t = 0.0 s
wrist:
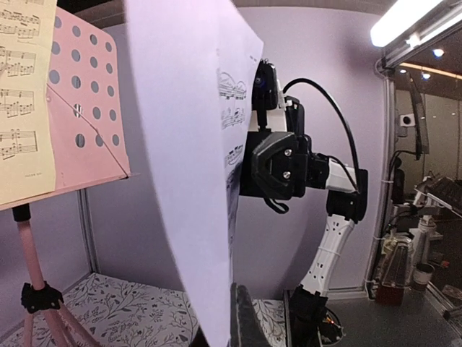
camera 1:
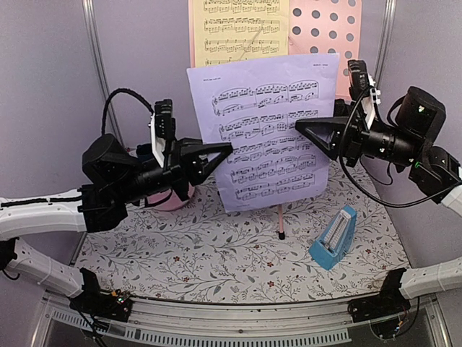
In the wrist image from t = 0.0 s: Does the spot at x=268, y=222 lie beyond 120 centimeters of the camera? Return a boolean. False
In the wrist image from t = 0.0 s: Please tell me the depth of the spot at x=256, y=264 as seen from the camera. Approximately 74.3 centimeters
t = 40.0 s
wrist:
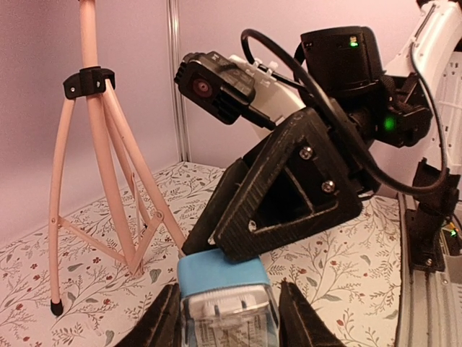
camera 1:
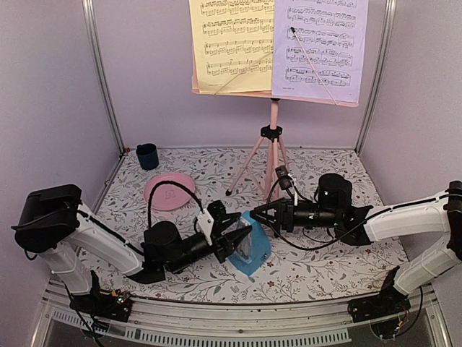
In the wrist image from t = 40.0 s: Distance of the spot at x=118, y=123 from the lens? Approximately 23.3 centimeters
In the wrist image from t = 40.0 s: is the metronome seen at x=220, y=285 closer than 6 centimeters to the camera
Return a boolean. False
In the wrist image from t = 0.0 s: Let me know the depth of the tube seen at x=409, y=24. Approximately 34.9 centimeters
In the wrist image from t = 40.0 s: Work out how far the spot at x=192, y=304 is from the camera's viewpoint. Approximately 8.3 centimeters
